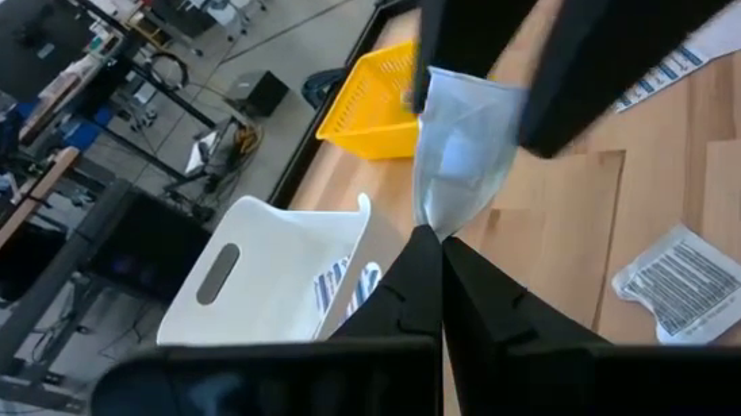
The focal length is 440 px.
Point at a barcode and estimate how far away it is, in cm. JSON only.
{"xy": [684, 285], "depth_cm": 21.2}
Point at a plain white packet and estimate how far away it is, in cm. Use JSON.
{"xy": [468, 120], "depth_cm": 9.7}
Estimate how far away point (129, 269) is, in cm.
237.2
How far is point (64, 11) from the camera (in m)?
2.423
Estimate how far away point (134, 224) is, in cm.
239.4
